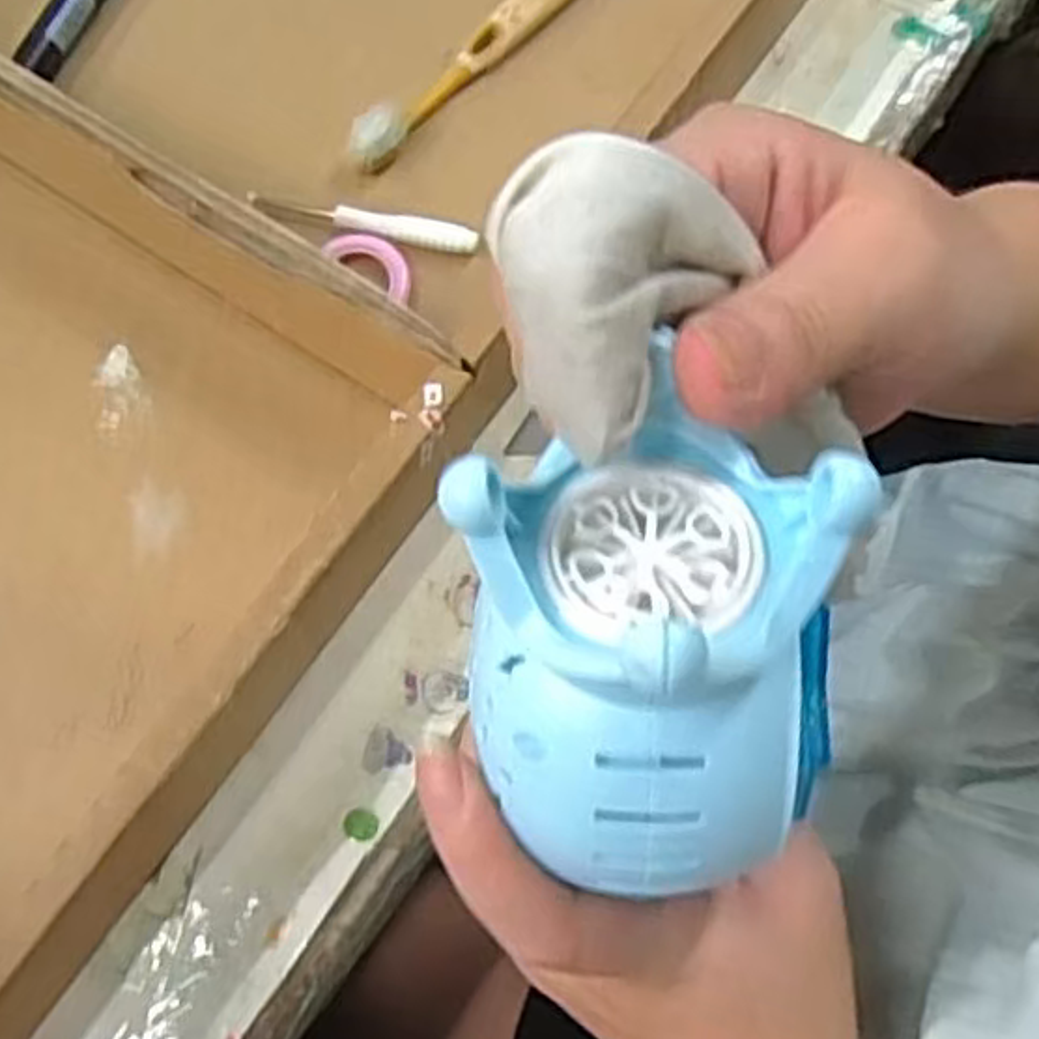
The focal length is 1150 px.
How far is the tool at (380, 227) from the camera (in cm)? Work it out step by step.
Edges: (250, 202), (482, 244)
Physical span across the view ≈ 8.4 cm
Apparent span = √((482 - 250)² + (244 - 202)²) = 236 px
Distance from the camera = focal length × physical span / apparent span = 1150 × 8.4 / 236 = 40.9 cm
